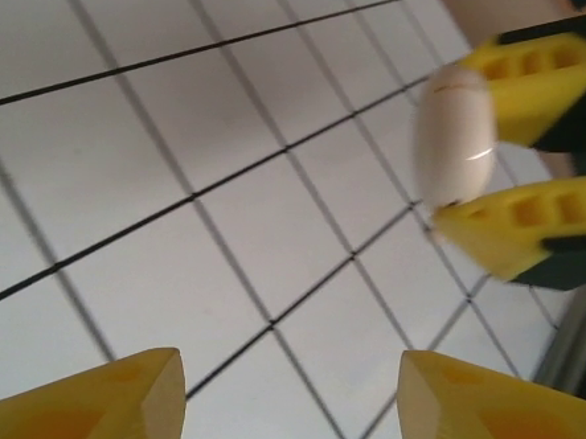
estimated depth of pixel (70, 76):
32 cm
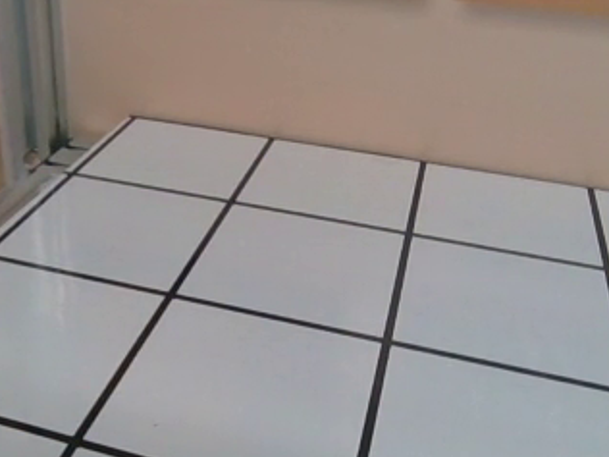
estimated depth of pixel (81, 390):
29 cm
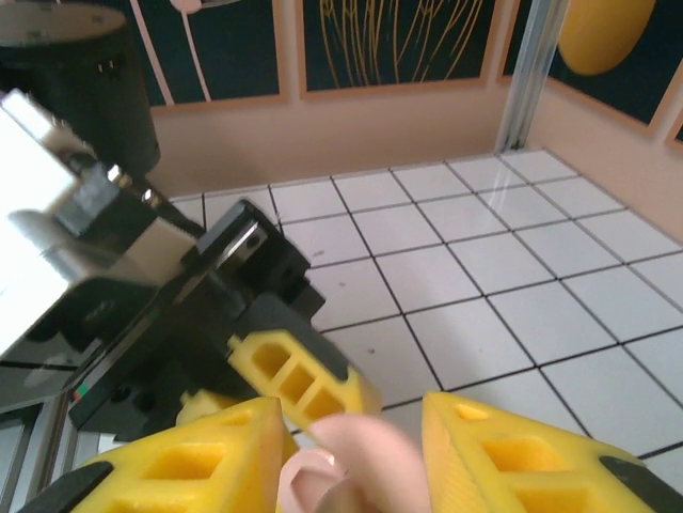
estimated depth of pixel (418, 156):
79 cm
